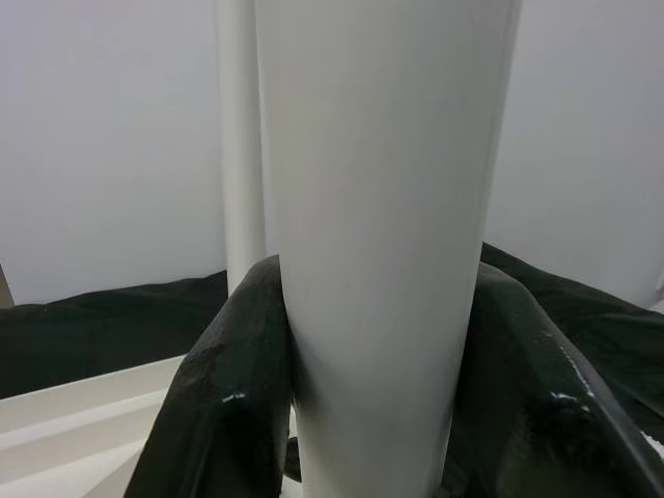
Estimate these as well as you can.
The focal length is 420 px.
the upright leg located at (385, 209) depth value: 5.6 centimeters.
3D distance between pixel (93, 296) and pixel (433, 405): 56.2 centimeters.
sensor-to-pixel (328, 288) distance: 6.1 centimeters.
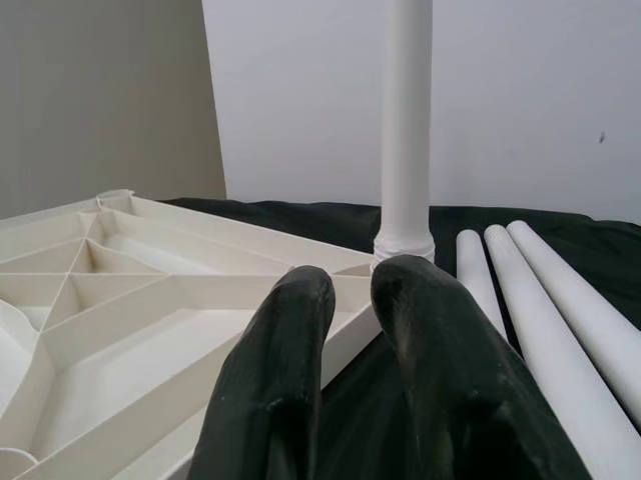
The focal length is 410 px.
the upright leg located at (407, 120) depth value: 30.3 centimeters.
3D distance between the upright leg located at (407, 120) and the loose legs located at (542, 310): 15.9 centimeters.
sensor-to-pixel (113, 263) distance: 38.9 centimeters.
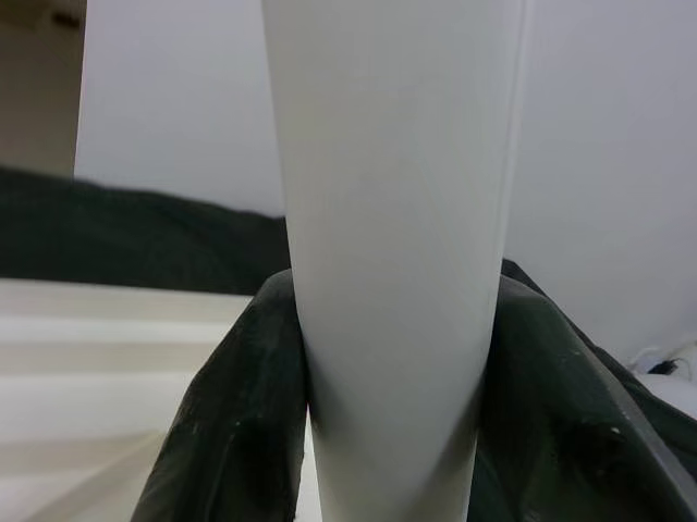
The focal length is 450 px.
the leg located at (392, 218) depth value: 5.8 centimeters.
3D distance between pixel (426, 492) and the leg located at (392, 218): 4.9 centimeters.
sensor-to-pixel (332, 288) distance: 6.4 centimeters.
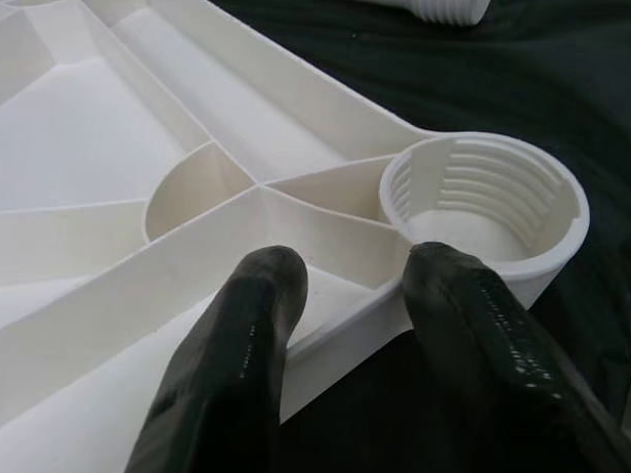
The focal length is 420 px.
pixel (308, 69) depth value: 16.3 centimeters.
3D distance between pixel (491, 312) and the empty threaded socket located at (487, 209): 7.7 centimeters.
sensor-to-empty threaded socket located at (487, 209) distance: 13.3 centimeters.
